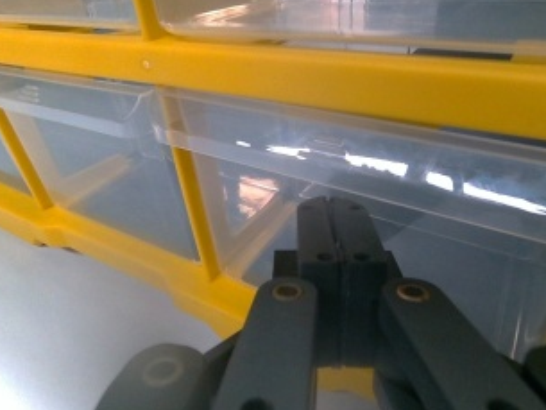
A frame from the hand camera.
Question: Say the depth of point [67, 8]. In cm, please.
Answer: about 13.2 centimeters

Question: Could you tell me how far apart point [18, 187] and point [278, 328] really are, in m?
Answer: about 0.235 meters

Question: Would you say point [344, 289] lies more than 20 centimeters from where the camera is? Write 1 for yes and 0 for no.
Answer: 0

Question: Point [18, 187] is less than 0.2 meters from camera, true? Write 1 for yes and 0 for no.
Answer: 0

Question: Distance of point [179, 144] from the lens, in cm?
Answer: about 12.0 centimeters

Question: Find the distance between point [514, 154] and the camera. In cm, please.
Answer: about 7.0 centimeters

